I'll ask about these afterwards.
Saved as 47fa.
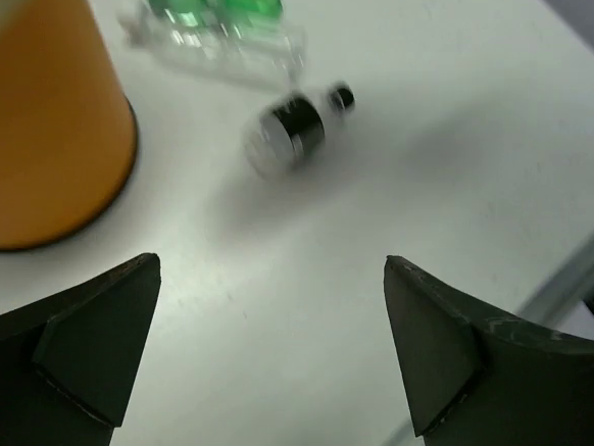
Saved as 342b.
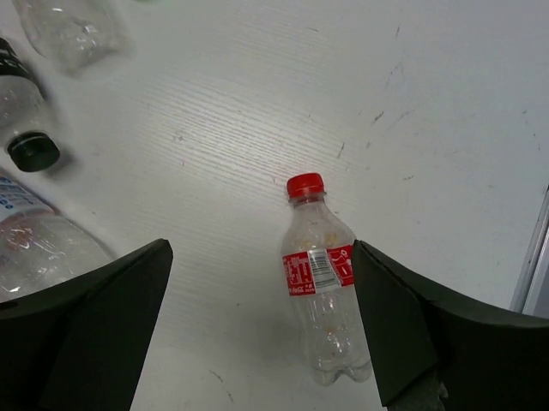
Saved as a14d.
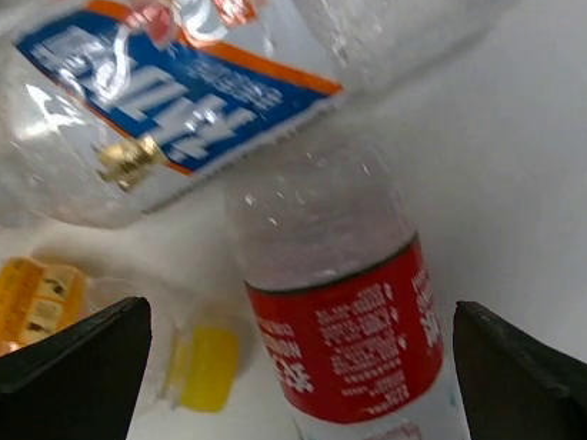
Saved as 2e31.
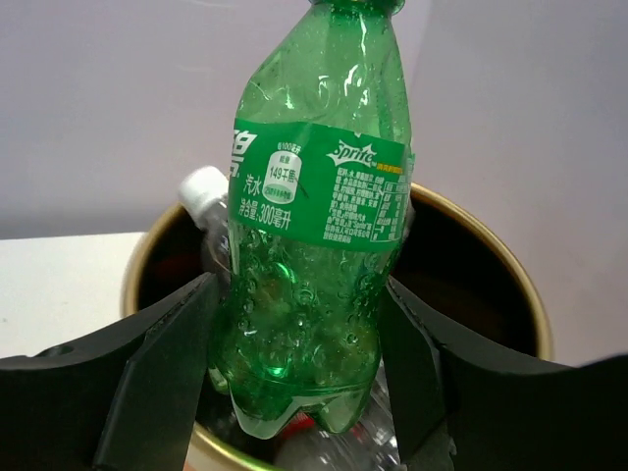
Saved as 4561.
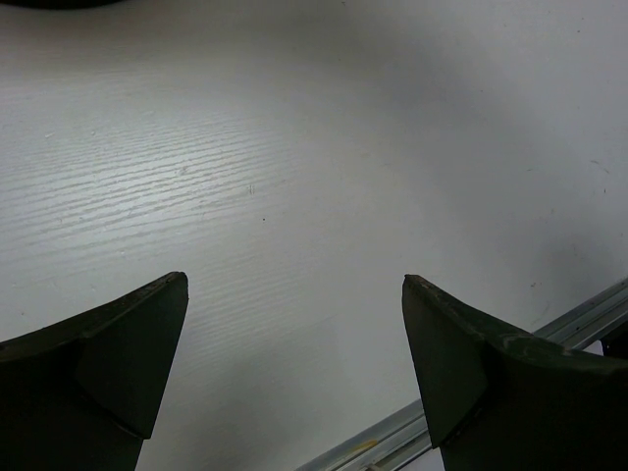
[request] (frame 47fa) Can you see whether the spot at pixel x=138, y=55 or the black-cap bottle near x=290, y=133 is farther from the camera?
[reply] The spot at pixel x=138, y=55
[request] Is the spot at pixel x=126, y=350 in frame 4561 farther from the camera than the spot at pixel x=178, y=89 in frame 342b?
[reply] No
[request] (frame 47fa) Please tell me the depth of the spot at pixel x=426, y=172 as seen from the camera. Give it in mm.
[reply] About 501 millimetres
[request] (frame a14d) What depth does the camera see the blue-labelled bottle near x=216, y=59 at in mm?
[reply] About 148 millimetres
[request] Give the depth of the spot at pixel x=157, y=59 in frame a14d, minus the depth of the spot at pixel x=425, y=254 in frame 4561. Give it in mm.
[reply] -188 millimetres
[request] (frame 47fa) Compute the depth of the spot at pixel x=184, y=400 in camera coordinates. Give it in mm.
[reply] About 372 millimetres
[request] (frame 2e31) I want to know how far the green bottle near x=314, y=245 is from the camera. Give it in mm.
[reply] About 117 millimetres
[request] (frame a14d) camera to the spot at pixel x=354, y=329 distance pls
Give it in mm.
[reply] About 178 millimetres
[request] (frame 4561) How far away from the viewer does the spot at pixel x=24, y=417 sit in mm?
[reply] About 67 millimetres
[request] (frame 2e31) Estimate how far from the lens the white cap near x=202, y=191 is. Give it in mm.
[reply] About 216 millimetres
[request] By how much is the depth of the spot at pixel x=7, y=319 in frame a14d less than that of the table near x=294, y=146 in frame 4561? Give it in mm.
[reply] 113 millimetres
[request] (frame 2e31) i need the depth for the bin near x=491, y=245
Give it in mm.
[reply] About 238 millimetres
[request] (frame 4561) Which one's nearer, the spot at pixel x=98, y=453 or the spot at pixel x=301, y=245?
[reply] The spot at pixel x=98, y=453
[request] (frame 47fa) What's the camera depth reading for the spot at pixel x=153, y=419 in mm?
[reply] About 362 millimetres
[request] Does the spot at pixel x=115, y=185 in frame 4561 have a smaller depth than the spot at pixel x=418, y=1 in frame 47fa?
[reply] Yes
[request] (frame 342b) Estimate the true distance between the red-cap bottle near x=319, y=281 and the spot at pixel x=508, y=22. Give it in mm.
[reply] About 287 millimetres
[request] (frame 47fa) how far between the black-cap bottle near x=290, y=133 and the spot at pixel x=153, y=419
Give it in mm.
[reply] About 305 millimetres
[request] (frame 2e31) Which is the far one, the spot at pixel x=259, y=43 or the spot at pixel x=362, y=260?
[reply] The spot at pixel x=259, y=43
